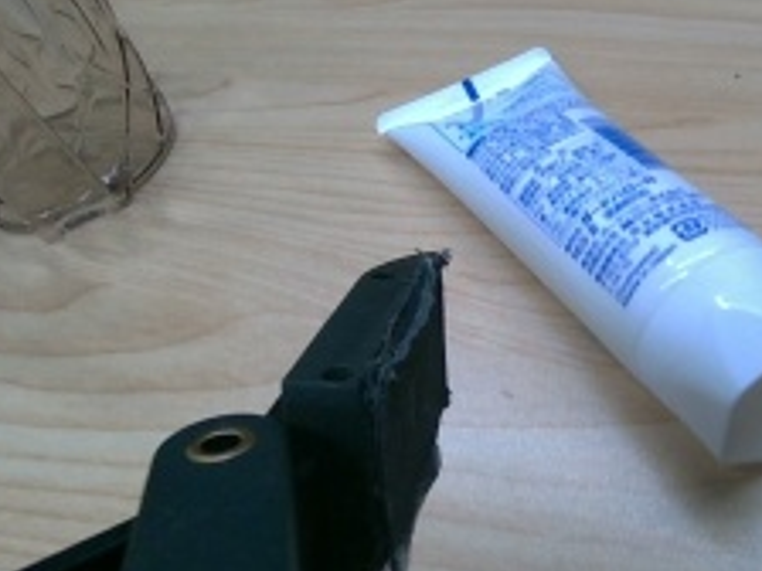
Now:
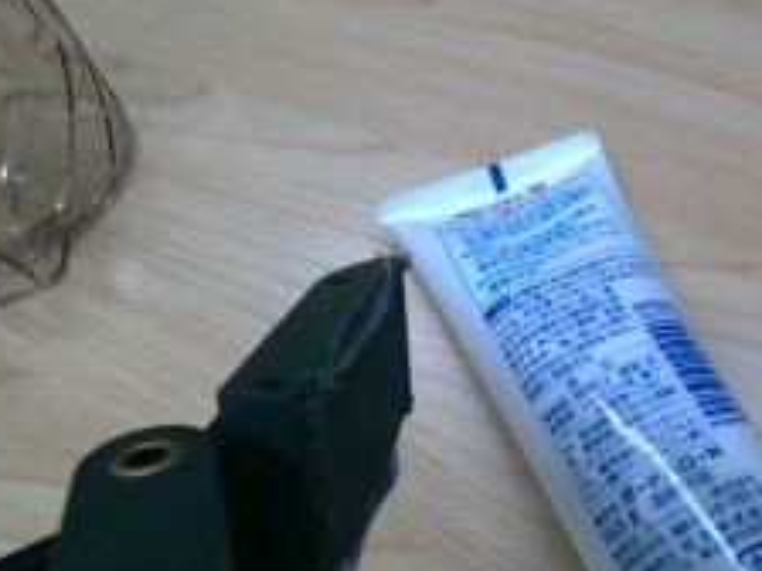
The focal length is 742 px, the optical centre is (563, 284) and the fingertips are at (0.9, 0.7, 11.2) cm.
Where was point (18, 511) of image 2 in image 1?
[107, 373]
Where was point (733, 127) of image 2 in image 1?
[659, 36]
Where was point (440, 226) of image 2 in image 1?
[432, 122]
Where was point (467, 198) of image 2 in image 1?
[449, 106]
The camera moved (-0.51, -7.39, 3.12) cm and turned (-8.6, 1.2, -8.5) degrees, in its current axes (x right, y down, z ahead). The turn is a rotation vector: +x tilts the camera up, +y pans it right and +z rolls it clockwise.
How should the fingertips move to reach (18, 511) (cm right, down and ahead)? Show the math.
Match in image 1: (107, 373)
Lens distortion: small
Corrected for the turn = (107, 373) rotated by (8.6, -1.2, 8.5) degrees = (85, 192)
Disparity in y = 192 - 511 = -319 px
Pixels from centre = 192 - 284 = -92 px
Depth = (focal length × move down - pixels from centre × move ahead) / disparity = (742 × (-7.39) - (-92) × 3.12) / (-319) = (-5483.38 - (-287.04)) / (-319) = -5196.34 / (-319) = 16.3 cm
Right of the camera = (x - centre x) × depth / focal length = (18 - 563) × 16.3 / 742 = -12.0 cm
Down from the camera = (y - centre y) × depth / focal length = (511 - 284) × 16.3 / 742 = 5.0 cm
From the fingertips = (right, down, depth) - fingertips = (-12.0, 5.0, 16.3) - (0.9, 0.7, 11.2) = (-12.9, 4.3, 5.1) cm
Would the fingertips close on that exact spot? no
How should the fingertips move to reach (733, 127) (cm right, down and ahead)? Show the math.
Match in image 1: (659, 36)
Lens distortion: small
Corrected for the turn = (659, 36) rotated by (8.6, -1.2, 8.5) degrees = (695, -77)
Disparity in y = -77 - 127 = -204 px
Pixels from centre = -77 - 284 = -361 px
Depth = (focal length × move down - pixels from centre × move ahead) / disparity = (742 × (-7.39) - (-361) × 3.12) / (-204) = (-5483.38 - (-1126.32)) / (-204) = -4357.06 / (-204) = 21.4 cm
Right of the camera = (x - centre x) × depth / focal length = (733 - 563) × 21.4 / 742 = 4.9 cm
Down from the camera = (y - centre y) × depth / focal length = (127 - 284) × 21.4 / 742 = -4.5 cm
From the fingertips = (right, down, depth) - fingertips = (4.9, -4.5, 21.4) - (0.9, 0.7, 11.2) = (4.0, -5.2, 10.2) cm
Would the fingertips close on that exact spot? no
